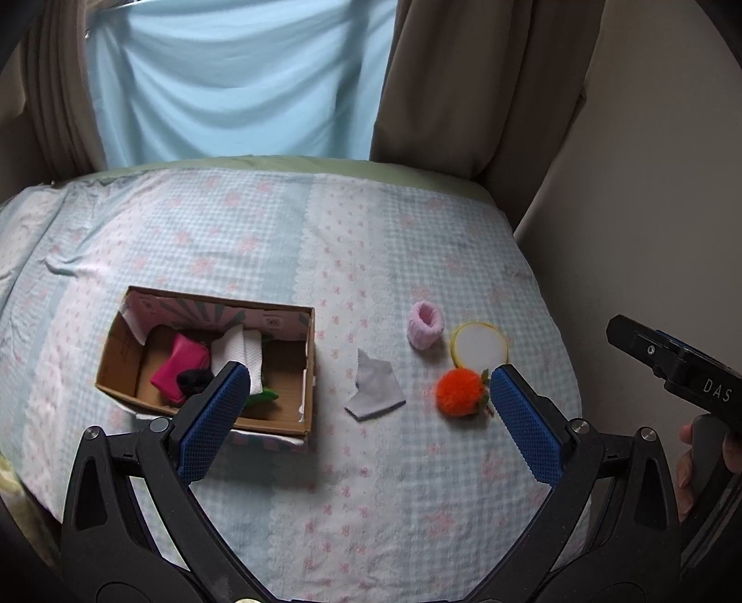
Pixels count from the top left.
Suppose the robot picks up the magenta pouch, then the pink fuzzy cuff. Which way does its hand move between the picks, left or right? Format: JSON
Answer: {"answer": "right"}
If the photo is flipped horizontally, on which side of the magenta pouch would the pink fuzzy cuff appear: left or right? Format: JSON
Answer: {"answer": "left"}
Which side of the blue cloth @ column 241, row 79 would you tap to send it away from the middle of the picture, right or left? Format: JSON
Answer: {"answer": "right"}
